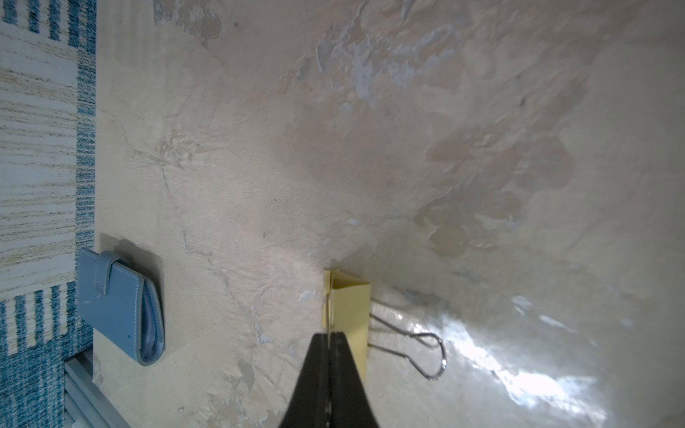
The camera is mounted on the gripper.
Operator: Using depth, how far is the blue wallet at (x=121, y=307) from the spot at (x=312, y=30)?
A: 23.8 centimeters B: 34.1 centimeters C: 48.6 centimeters
Robot: A
Operator: Find the difference in distance from the camera, the blue wallet at (x=121, y=307) versus the spot at (x=470, y=221).
A: 22.6 centimeters B: 5.4 centimeters C: 14.0 centimeters D: 8.7 centimeters
Robot: D
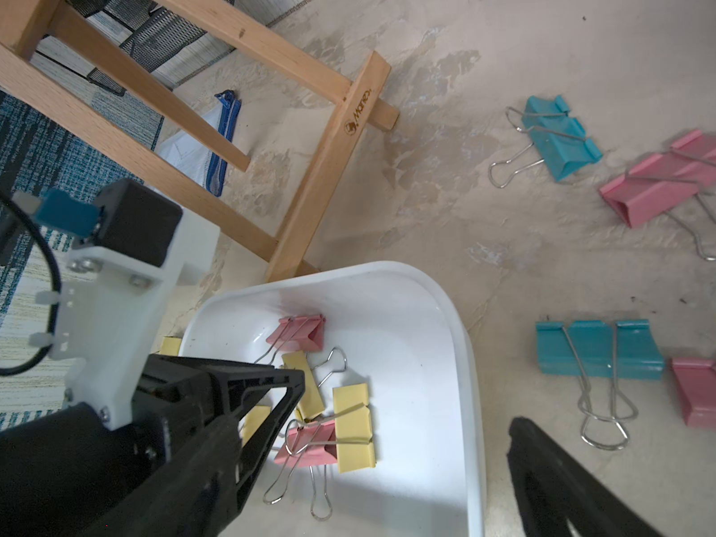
Operator: Using depth, how far is the shallow white box at (x=470, y=372) from the spot at (x=558, y=372)?
A: 12.3 centimeters B: 3.4 centimeters C: 23.2 centimeters D: 6.5 centimeters
Robot: D
Operator: Find the difference in distance from the camera, the shallow white box at (x=470, y=372) versus the spot at (x=515, y=440).
A: 4.6 centimeters B: 28.0 centimeters C: 15.3 centimeters D: 8.4 centimeters
Robot: A
